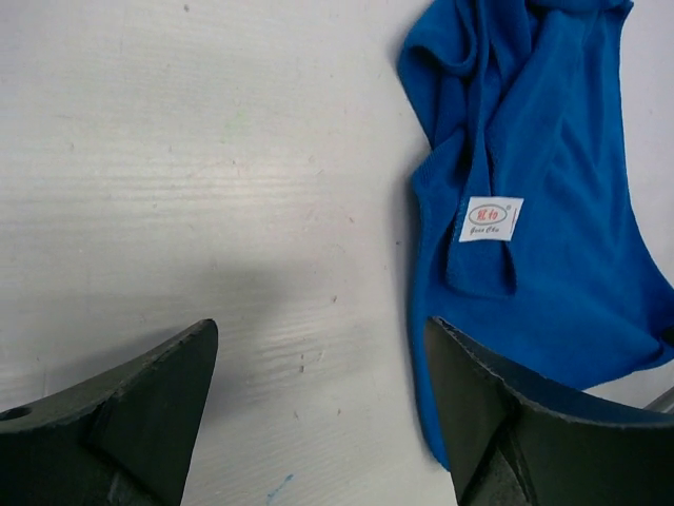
(1) From the point at column 402, row 140, how far is the point at column 261, row 245, in metres?
Solution: about 0.102 meters
(2) What's the distance to the point at column 201, row 158 from the camera position, in metres?
Solution: about 0.165 meters
(3) Taking depth into account, what's the distance between the point at column 395, row 40 and the point at column 129, row 409, in metres?
Solution: about 0.217 meters
(4) At what distance from the camera does the point at column 261, row 245 appear, in metres?
Solution: about 0.179 meters
(5) What is the range offset of the point at column 530, row 328 behind the point at column 129, row 409, in metres?
Solution: about 0.200 meters
(6) What's the distance from my viewpoint to the point at column 402, row 140, in metres?
Solution: about 0.226 meters
(7) Depth reading at the point at column 658, row 355, in metres?
Solution: about 0.341 meters
(8) How far off is the point at column 395, row 40 from whoever took this picture, in metres?
Solution: about 0.224 meters
